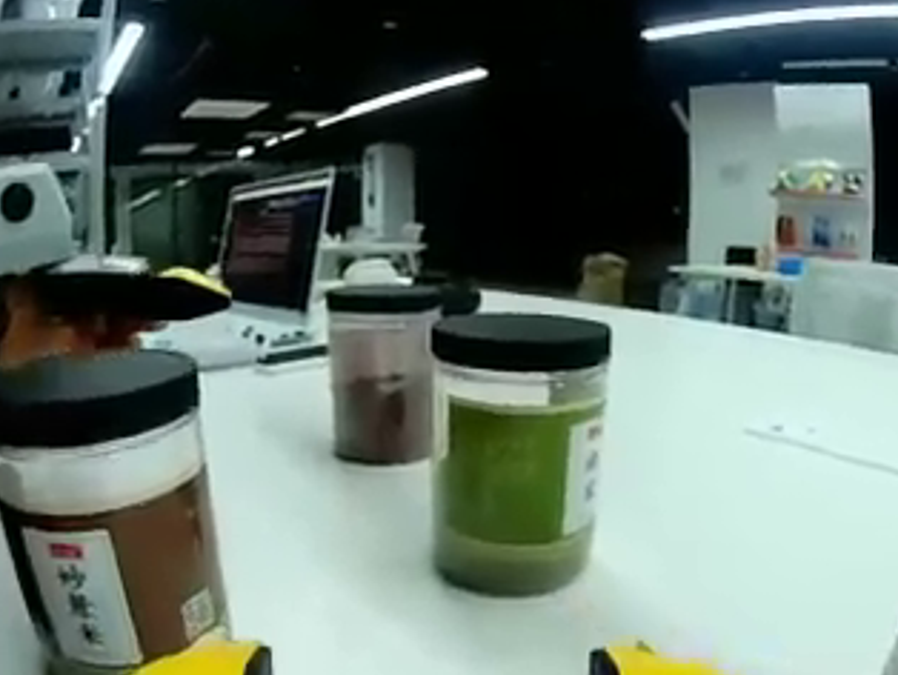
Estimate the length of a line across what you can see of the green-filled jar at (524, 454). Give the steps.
Actual size ≈ 7.2 cm
Endpoints: (436, 454), (599, 454)
Size in pixels = 599 - 436 = 163 px
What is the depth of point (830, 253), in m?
3.251
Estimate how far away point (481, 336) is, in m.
0.248
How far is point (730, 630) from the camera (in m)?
0.225
